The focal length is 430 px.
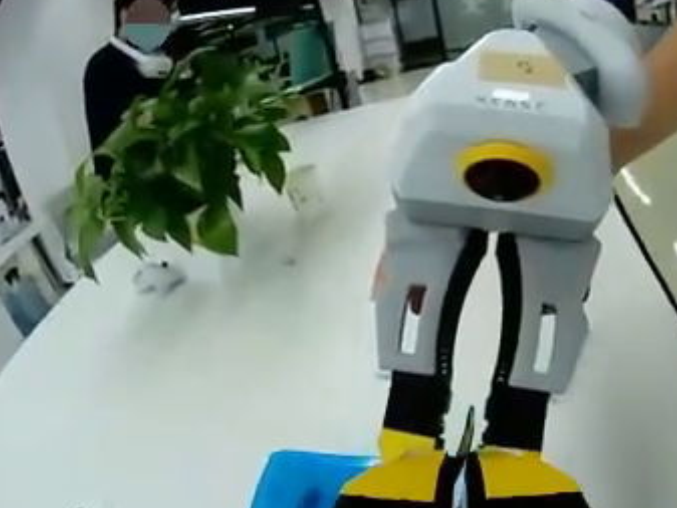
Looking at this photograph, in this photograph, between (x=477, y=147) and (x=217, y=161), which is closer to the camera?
(x=477, y=147)

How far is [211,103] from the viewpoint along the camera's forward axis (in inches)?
22.19

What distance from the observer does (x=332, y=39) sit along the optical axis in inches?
66.86

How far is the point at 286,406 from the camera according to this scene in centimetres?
40.2

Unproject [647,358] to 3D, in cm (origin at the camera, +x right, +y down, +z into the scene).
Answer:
(26.3, 9.4, 28.8)

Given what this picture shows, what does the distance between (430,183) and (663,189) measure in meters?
2.445

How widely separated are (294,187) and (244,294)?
232mm

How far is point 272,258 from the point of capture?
693mm

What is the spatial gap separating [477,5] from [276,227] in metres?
6.112

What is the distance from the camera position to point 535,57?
0.109 meters

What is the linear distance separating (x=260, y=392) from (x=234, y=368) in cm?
6.4

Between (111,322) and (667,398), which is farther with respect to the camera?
(111,322)

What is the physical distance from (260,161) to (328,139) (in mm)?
773

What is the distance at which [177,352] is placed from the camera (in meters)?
0.547

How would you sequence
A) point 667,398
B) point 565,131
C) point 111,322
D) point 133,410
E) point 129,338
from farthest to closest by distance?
point 111,322
point 129,338
point 133,410
point 667,398
point 565,131

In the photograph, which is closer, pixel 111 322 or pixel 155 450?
pixel 155 450

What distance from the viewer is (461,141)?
0.112m

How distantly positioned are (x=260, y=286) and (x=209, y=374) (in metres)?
0.176

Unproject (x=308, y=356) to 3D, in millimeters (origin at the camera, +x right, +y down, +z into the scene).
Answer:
(-36, 111, 457)

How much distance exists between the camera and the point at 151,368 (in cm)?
53.5

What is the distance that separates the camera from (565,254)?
14.6 cm

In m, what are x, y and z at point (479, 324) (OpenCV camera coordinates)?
(0.141, 0.072, 0.409)

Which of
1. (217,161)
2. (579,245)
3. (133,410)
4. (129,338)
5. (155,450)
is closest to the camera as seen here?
(579,245)
